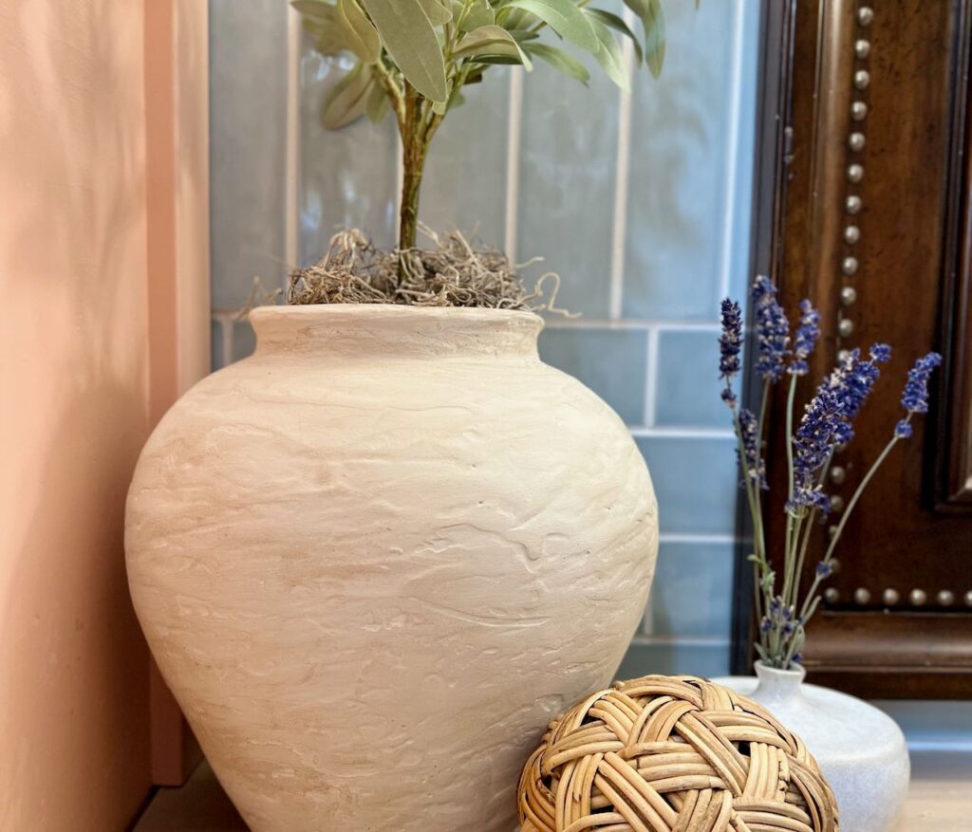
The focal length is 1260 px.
Prompt: Of the two, point (566, 540) and the dried lavender sprig near (914, 406), which is closest to the camera?
Response: Point (566, 540).

Prompt: Does the vase rim near (396, 329) appear closer to the camera than the plant stem near (845, 520) in this picture?
Response: Yes.

Prompt: Is point (31, 225) at a shallower depth than the dried moss?
Response: Yes.

Prompt: Guess how far point (148, 580) is from the lens. Use cm.
Response: ~55.4 centimetres.

